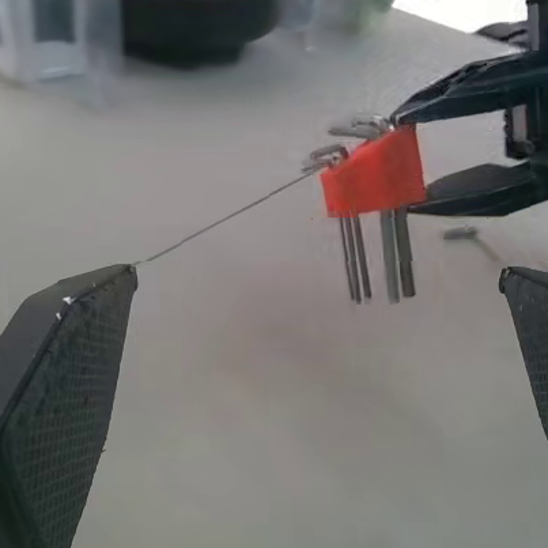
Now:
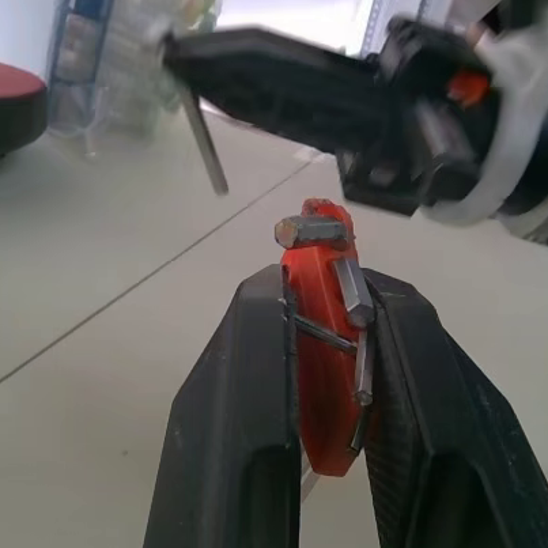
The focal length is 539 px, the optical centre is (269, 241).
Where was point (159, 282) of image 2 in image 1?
hidden
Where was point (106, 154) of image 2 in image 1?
[322, 49]
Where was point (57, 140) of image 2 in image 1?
[282, 36]
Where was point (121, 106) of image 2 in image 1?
[337, 6]
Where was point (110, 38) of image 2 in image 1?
out of view
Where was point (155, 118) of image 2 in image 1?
[366, 17]
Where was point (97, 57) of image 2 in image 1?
out of view
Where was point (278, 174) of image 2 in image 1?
hidden
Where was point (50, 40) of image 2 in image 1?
out of view
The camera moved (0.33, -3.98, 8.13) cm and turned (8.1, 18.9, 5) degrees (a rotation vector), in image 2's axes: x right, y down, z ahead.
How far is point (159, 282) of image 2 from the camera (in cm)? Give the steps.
In image 1: hidden, so can't triangulate
Estimated depth ~ 36.1 cm
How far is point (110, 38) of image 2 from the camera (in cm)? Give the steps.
In image 1: out of view, so can't triangulate
Estimated depth ~ 53.0 cm
